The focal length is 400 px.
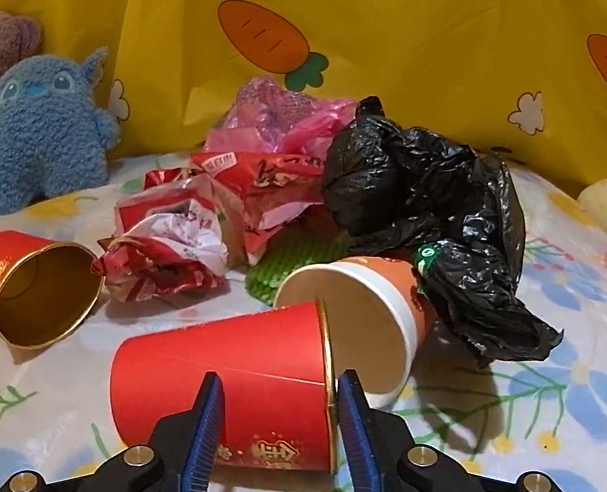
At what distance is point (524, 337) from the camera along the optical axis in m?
0.152

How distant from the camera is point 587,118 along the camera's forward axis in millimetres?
494

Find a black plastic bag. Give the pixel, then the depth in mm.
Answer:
(433, 219), 192 mm

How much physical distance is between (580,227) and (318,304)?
0.405 metres

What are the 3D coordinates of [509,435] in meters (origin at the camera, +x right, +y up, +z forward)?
(0.109, -0.094, 0.165)

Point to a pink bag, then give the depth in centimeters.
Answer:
(279, 116), 27.4 centimeters

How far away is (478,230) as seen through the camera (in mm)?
219

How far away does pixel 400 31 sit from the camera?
42.3cm

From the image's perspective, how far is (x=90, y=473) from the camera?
0.135 metres

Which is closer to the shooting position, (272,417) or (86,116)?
(272,417)

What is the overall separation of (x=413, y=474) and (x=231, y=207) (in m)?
0.203

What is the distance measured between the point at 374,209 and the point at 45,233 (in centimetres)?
30.8

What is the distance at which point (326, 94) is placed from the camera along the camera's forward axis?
20.15 inches

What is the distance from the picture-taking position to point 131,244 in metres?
0.213

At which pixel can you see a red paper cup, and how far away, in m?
(260, 380), 0.122 m

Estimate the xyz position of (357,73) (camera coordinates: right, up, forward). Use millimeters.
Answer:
(73, 230, 484)

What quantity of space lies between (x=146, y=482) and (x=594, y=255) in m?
0.435

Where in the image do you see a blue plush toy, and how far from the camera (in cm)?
[28, 135], 34.1 cm

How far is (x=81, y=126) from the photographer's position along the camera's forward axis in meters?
0.387

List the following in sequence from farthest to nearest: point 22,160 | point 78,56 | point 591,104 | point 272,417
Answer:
point 591,104, point 78,56, point 22,160, point 272,417

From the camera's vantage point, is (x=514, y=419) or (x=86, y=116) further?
(x=86, y=116)
